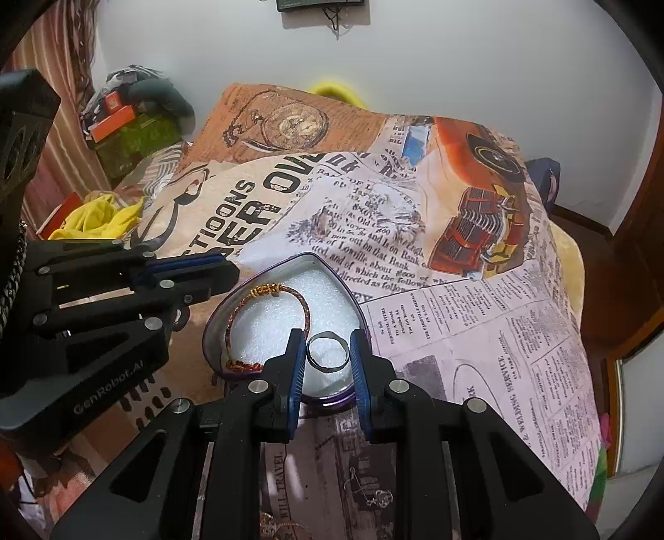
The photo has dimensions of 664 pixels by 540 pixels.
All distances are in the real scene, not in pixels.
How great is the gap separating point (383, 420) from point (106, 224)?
0.694 metres

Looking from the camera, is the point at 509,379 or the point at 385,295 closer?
the point at 509,379

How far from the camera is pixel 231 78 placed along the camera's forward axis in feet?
3.387

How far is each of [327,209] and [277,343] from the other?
0.129m

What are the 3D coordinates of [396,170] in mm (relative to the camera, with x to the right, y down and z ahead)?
(118, -168, 378)

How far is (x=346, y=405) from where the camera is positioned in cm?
13.8

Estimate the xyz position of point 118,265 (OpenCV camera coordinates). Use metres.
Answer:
(-0.103, -0.005, 0.099)

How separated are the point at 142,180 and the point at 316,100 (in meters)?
0.753

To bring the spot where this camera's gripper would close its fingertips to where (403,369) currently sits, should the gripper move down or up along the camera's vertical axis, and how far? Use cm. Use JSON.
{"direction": "down", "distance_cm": 2.2}

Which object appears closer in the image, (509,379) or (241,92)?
(509,379)

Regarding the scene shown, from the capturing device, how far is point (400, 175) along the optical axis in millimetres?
368

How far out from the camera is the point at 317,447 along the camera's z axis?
12.2cm

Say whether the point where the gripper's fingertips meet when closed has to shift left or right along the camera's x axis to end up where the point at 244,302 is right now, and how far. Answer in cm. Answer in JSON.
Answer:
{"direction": "left", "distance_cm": 5.4}

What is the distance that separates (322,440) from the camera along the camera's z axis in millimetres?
125

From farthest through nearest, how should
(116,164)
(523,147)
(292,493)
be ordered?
(116,164) → (523,147) → (292,493)

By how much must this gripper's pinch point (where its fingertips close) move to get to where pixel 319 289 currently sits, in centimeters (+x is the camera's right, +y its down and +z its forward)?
(-0.4, -2.7, 3.9)

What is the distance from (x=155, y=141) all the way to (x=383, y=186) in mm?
1578

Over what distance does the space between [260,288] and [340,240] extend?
0.253 ft

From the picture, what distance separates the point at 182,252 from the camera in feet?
0.746

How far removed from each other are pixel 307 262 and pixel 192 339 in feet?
0.346

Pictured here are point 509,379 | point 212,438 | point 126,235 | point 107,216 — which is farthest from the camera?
point 107,216

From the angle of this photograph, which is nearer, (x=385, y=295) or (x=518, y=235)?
(x=385, y=295)

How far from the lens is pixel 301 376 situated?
9.2 centimetres

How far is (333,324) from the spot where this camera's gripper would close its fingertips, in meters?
0.024

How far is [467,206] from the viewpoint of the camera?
0.294 meters

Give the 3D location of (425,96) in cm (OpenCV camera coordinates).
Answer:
(47.7, -83.8, 92.4)

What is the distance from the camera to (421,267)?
21.2 cm
